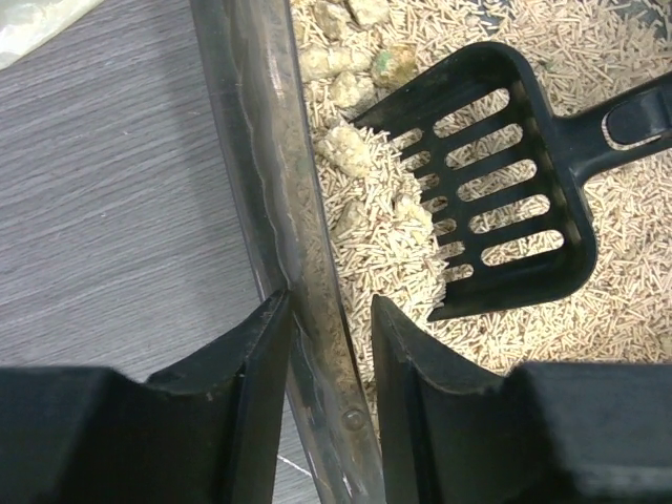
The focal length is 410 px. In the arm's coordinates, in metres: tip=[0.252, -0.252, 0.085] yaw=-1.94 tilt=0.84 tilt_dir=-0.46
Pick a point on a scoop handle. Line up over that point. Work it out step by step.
Scoop handle: pixel (635, 116)
Where the gripper would land: (330, 300)
Offset right in the picture ≈ 0.091 m
Offset up in the picture ≈ 0.062 m
Picture right, in the arm's axes = (cos(yaw), sin(yaw)) = (cos(-1.94), sin(-1.94)) = (-0.361, -0.933)
Picture up, in the arm's axes = (-sin(yaw), cos(yaw)) = (0.933, -0.361)
Move = offset right × picture right + offset up × picture up = 0.091 × (-0.361, -0.933) + 0.062 × (0.933, -0.361) = (0.025, -0.107) m
Target = tip + move = (0.252, -0.252) + (0.025, -0.107) = (0.277, -0.359) m
Length of the move = √(0.025² + (-0.107)²) = 0.110 m
Already lined up (within 0.02 m)? 0.110 ≥ 0.02, so no
